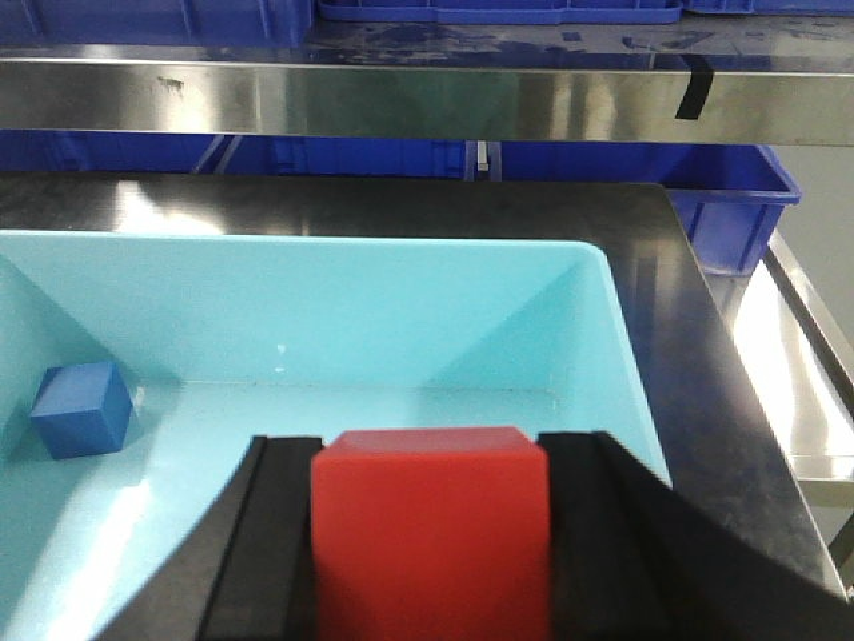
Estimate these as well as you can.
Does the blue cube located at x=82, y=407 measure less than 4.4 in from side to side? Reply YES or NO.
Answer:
YES
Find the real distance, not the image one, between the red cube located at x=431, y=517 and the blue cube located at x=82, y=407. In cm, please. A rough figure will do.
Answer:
29
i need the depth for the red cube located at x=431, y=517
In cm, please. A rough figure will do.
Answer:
9
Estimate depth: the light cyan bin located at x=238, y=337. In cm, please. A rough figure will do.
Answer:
37
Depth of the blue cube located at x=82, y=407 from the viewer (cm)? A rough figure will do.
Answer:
33
